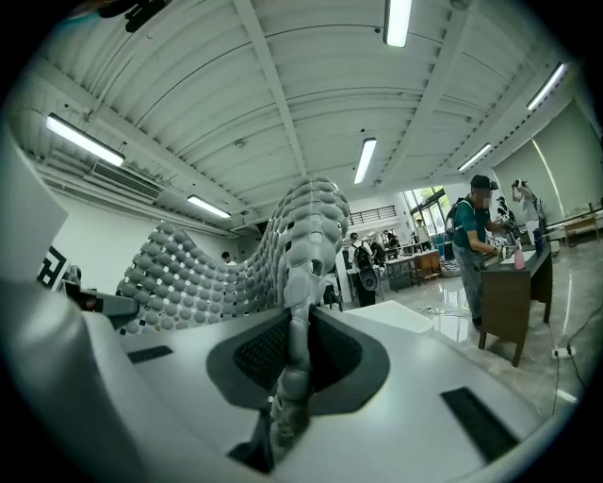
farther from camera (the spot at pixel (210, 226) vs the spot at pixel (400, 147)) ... The spot at pixel (210, 226)
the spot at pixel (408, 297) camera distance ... 2.4 m
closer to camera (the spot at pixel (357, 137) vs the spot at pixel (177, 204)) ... The spot at pixel (357, 137)
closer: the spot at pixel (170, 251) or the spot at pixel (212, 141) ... The spot at pixel (170, 251)
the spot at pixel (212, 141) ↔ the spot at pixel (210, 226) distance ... 2.5 m
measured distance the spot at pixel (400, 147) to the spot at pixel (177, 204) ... 4.6 m
